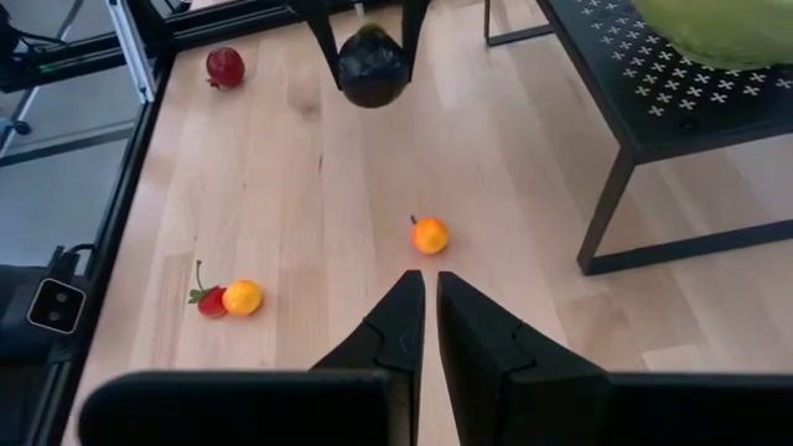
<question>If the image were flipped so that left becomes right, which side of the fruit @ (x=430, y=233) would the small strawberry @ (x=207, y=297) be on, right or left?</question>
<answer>right</answer>
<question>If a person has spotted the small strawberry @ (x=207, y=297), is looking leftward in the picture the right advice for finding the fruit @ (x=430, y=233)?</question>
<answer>no</answer>
